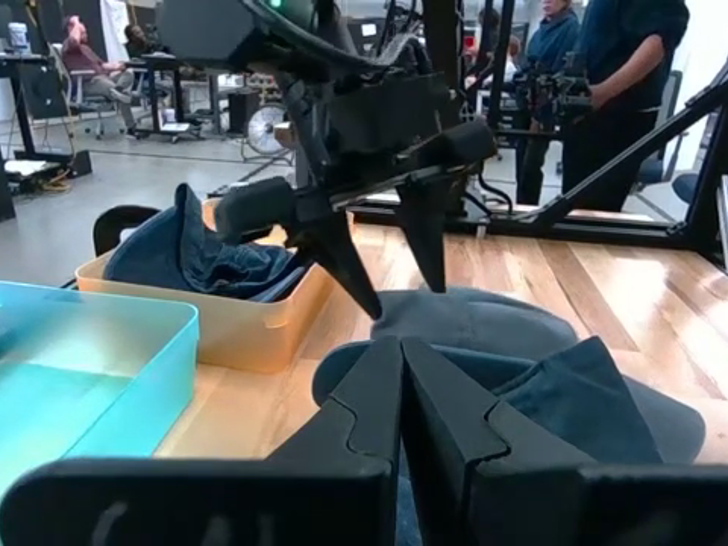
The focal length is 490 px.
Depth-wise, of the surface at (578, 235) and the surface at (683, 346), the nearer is the surface at (683, 346).
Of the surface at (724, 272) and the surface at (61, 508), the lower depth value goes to the surface at (61, 508).
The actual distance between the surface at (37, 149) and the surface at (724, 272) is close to 447.3 cm.
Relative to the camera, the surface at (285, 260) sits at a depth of 54.8 cm.
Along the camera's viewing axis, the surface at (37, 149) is 379.3 cm out.
